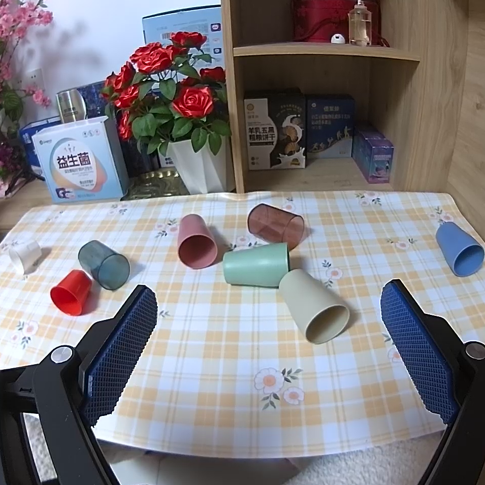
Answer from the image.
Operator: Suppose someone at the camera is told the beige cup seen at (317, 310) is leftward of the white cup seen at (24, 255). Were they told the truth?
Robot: no
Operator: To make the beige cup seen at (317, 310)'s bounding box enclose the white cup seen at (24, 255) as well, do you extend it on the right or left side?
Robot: left
